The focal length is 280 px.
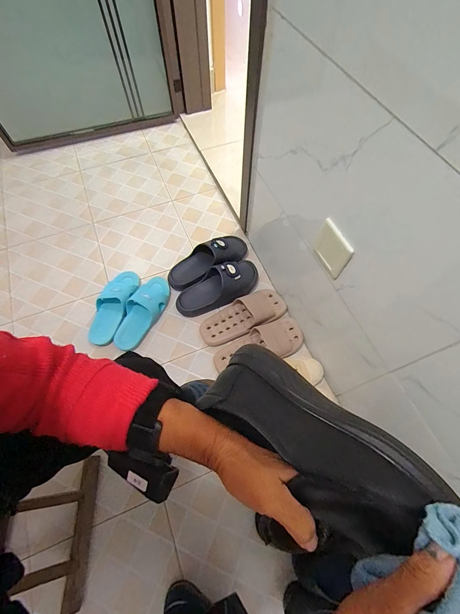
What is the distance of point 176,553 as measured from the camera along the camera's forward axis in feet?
2.043

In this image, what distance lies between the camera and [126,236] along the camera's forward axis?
1.017 m

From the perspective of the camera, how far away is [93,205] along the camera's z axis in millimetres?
1118

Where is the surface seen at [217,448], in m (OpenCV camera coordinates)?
(-0.011, 0.124, 0.244)

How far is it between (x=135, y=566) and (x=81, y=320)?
660 millimetres

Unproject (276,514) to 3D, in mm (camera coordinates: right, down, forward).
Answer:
(33, 146, 195)

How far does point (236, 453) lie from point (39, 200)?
1.355 m

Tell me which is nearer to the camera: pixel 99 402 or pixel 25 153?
pixel 99 402

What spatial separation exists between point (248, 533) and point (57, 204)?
1300 millimetres

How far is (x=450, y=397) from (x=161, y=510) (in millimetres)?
647

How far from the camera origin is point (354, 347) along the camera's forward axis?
30.67 inches

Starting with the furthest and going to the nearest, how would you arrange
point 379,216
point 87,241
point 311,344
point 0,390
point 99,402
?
point 87,241, point 379,216, point 311,344, point 99,402, point 0,390

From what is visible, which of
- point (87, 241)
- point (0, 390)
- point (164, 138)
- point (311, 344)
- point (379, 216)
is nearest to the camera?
point (0, 390)

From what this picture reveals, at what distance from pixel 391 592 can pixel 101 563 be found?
707 mm

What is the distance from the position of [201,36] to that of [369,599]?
1361 mm

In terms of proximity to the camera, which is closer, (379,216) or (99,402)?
(99,402)

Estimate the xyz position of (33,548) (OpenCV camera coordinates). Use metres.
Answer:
(-0.450, 0.554, 0.638)

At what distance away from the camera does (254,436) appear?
0.839ft

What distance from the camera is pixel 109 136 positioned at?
1.295m

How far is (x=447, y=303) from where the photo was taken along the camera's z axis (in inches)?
30.56

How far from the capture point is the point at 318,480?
21.4 cm

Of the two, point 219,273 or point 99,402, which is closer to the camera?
point 99,402

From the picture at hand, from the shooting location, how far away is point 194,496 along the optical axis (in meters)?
0.664
